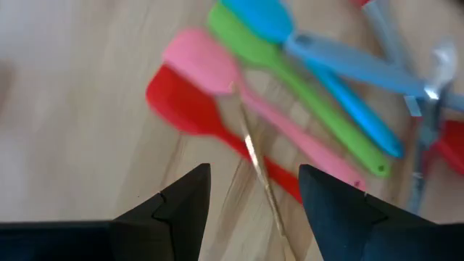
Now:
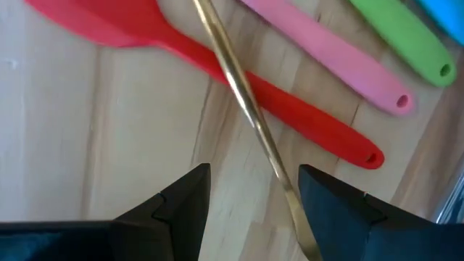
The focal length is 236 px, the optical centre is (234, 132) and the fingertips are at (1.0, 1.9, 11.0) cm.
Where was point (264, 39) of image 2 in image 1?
[276, 139]
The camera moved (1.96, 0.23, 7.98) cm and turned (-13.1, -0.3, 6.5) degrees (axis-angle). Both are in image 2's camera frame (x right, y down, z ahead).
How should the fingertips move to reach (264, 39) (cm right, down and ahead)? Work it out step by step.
Same point in image 1: (276, 139)
Lens distortion: small
Corrected for the turn = (276, 139) rotated by (13.1, 0.3, -6.5) degrees = (276, 79)
Shift in y = 79 − 39 = 40 px
Pixels from centre = 79 − 132 = -53 px
Depth = (focal length × move down − pixels from centre × move ahead) ÷ shift = (236 × 0.23 − (-53) × 7.98) ÷ 40 = (54.28 − (-422.94)) ÷ 40 = 477.22 ÷ 40 = 11.9 cm
Right of the camera = (x − centre x) × depth ÷ focal length = (264 − 234) × 11.9 ÷ 236 = 1.5 cm
Down from the camera = (y − centre y) × depth ÷ focal length = (39 − 132) × 11.9 ÷ 236 = -4.7 cm
Offset = (right, down, depth) − fingertips = (1.5, -4.7, 11.9) − (1.0, 1.9, 11.0) = (0.5, -6.6, 0.9) cm
Between the fingers? no
